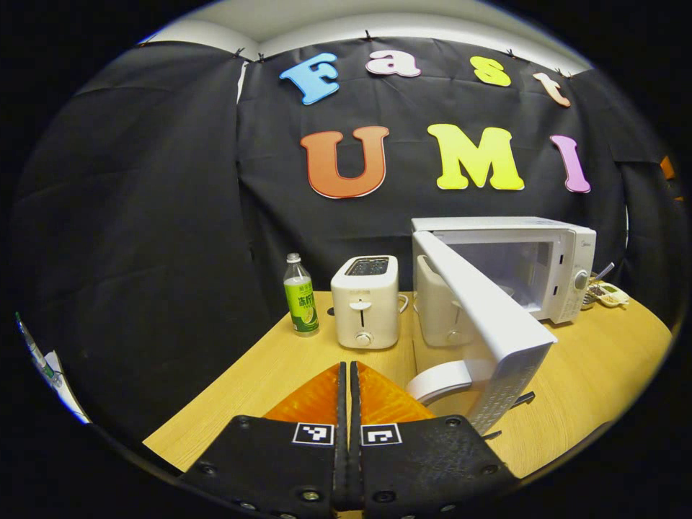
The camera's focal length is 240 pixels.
The point at x=267, y=354 sits 408 mm from the camera.
The point at x=417, y=152 lies at roughly 676 mm from the camera.
Comparing the point at x=177, y=248 and the point at x=323, y=352, the more distant object is the point at x=177, y=248.
In camera coordinates, the point at x=405, y=385 has a depth of 301 mm.
The camera sees the point at x=177, y=285 at a depth of 559 mm.
Looking through the camera, the point at x=356, y=182 is about 717 mm away.
